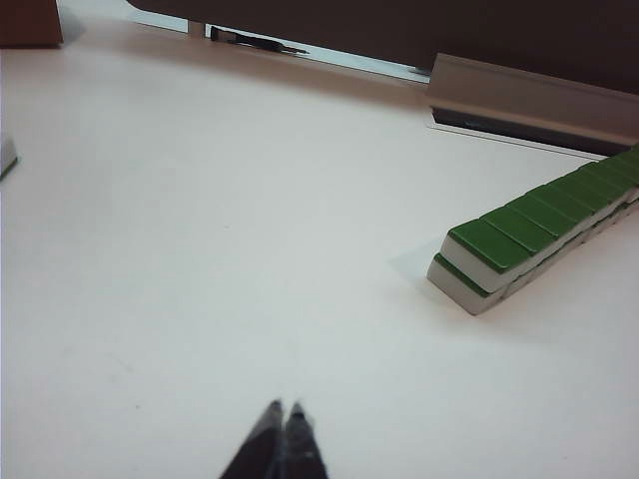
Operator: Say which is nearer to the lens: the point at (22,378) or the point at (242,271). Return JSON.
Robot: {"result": "point at (22,378)"}
